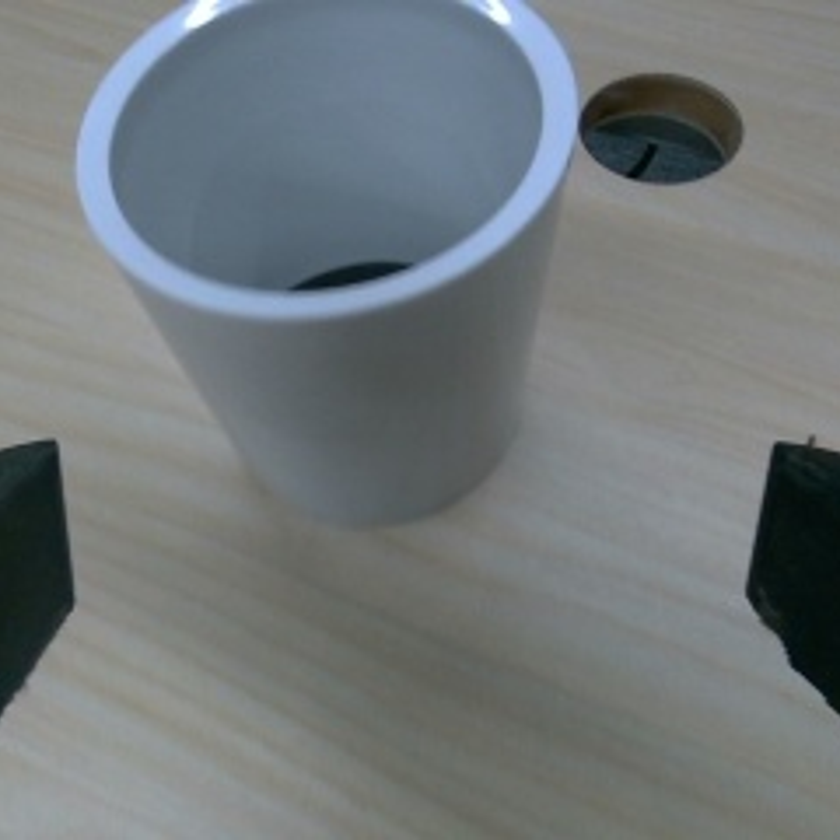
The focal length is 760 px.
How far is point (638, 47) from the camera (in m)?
0.260
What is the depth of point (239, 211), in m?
0.179
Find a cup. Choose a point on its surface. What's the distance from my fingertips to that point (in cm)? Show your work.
Where the fingertips would meet: pixel (401, 463), depth ≈ 11.2 cm
Cup: pixel (330, 138), depth ≈ 17.6 cm
Ahead = object depth − fingertip depth = 17.6 − 11.2 = 6.4 cm
Right of the fingertips ≈ -1.1 cm
Down from the fingertips ≈ -7.2 cm
Straight-line distance = √(ahead² + right² + down²) = √(6.4² + (-1.1)² + (-7.2)²) = 9.7 cm
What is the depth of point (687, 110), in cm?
25.4
